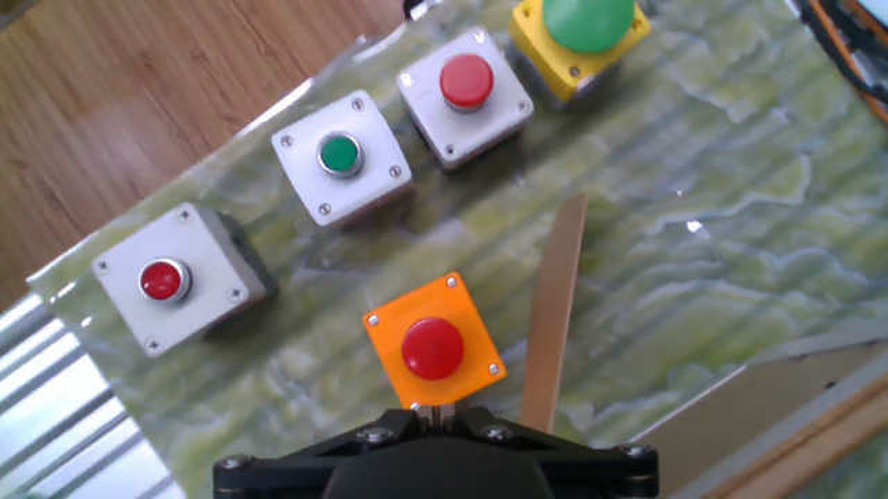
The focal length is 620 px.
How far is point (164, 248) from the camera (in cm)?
39.7
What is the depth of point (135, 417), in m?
0.472
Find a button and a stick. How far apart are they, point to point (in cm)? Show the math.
Button: at (433, 345), depth ≈ 39.1 cm
Stick: at (550, 333), depth ≈ 39.8 cm
Offset across the image ≈ 7.4 cm
Depth offset = 39.8 − 39.1 = 0.7 cm
Distance = √(offset across the image² + depth offset²) = √(7.4² + 0.7²) = 7.4 cm
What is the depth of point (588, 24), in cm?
40.8
